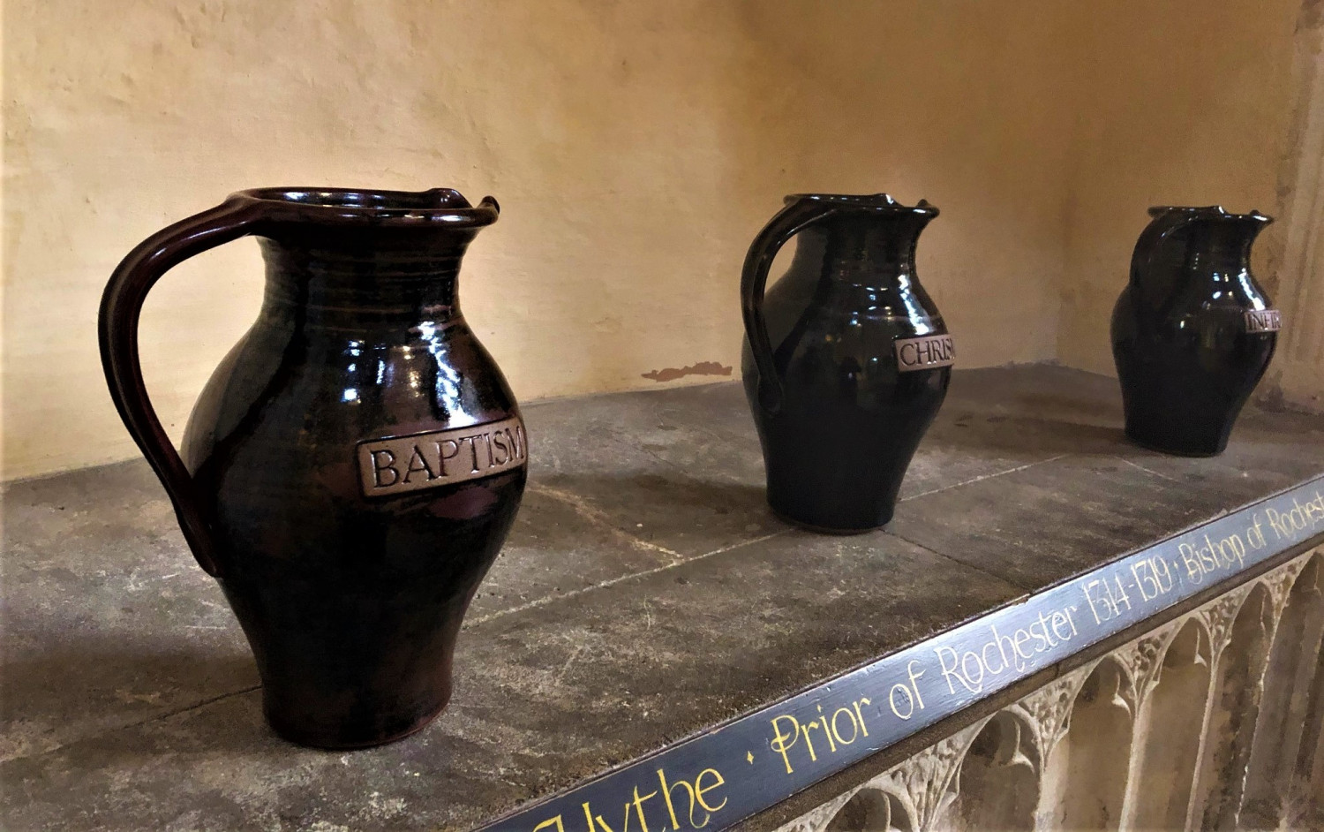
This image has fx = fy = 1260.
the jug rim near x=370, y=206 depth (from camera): 751 mm
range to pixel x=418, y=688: 789 mm
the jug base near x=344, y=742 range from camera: 776 mm
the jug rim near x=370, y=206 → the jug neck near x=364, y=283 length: 67 mm
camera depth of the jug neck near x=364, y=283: 707 mm
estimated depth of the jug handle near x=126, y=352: 677 mm
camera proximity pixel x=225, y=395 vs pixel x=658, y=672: pixel x=225, y=395
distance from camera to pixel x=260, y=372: 717 mm
